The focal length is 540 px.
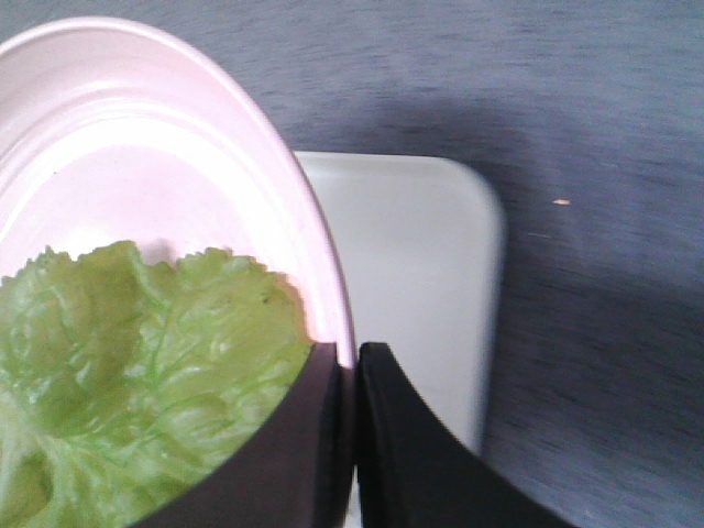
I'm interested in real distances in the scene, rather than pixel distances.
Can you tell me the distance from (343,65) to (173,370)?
224 millimetres

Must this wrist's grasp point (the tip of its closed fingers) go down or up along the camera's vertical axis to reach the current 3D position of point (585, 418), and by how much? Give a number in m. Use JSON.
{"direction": "down", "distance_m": 0.038}

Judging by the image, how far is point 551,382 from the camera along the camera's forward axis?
22.4 cm

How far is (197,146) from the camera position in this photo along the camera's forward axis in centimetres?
15.0

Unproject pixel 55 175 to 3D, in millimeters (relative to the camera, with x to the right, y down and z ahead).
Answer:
(-90, -21, 169)

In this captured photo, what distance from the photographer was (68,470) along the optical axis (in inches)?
5.63

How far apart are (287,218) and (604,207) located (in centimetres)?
15.7

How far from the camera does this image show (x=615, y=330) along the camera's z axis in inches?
8.58

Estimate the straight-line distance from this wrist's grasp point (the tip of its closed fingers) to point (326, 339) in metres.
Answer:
0.012

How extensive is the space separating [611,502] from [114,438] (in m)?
0.176

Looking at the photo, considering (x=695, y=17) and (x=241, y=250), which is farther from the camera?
(x=695, y=17)

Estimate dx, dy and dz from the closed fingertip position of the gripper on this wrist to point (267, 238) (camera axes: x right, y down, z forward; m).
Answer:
(-0.022, -0.032, 0.023)

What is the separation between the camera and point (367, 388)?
95mm

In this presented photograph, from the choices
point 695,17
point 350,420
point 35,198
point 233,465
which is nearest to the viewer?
point 233,465

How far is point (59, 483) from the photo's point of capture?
0.470 feet

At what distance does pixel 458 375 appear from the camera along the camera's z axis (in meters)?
0.235

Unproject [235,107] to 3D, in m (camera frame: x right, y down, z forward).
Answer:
(-0.027, -0.033, 0.132)

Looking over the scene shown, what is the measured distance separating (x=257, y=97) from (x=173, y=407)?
242mm

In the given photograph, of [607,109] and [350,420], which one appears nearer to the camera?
[350,420]

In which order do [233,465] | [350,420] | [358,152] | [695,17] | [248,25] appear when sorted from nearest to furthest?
[233,465] < [350,420] < [695,17] < [358,152] < [248,25]

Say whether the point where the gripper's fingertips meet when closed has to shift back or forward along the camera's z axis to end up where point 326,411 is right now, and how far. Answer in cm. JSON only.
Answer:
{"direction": "back", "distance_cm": 3.4}

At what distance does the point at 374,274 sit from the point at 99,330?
0.473ft

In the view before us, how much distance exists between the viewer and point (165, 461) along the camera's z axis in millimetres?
132

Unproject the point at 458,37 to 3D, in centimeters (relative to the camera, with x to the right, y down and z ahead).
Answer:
(5.6, -10.7, 28.3)

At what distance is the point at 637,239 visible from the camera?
22.4 centimetres
